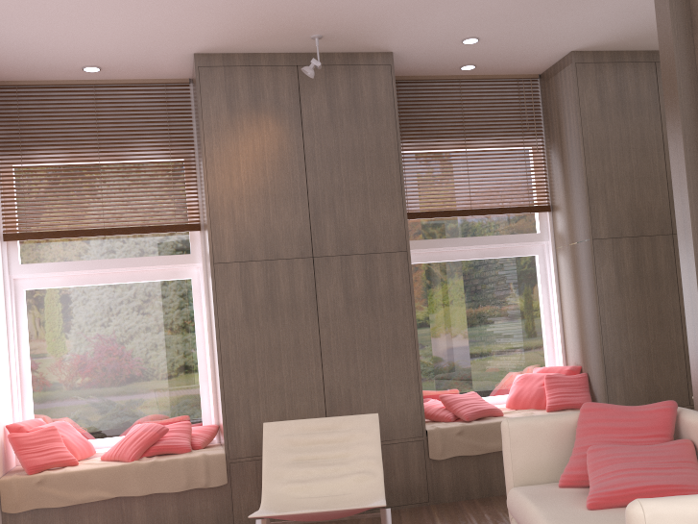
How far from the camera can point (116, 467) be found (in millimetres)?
5517

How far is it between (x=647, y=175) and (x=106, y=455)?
4469mm

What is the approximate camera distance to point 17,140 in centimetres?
620

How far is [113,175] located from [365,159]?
1.84 meters

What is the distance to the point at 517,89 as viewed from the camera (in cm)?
702

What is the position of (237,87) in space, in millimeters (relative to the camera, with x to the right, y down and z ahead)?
(-764, -1200, 5945)

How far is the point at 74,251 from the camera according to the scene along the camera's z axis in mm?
6257

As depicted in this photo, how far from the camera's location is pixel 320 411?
19.1 ft

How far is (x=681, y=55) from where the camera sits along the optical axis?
4.29 metres

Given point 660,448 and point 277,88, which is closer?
point 660,448

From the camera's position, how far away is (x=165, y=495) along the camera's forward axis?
5.58 metres

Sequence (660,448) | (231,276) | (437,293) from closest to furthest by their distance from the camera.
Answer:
(660,448) < (231,276) < (437,293)

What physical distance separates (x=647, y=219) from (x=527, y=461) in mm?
2995

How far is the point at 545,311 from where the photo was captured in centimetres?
698

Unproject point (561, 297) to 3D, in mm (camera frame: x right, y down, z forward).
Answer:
(1732, 290, 6889)

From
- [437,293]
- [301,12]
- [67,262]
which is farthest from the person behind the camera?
[437,293]

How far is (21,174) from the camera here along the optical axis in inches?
243

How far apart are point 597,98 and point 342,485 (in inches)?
141

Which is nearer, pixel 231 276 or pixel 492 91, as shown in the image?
pixel 231 276

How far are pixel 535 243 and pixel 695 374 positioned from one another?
2799mm

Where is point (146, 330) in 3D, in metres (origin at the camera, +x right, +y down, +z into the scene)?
(-1.50, 0.51, 6.36)

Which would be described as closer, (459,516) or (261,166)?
(459,516)

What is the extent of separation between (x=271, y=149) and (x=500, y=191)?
200 centimetres
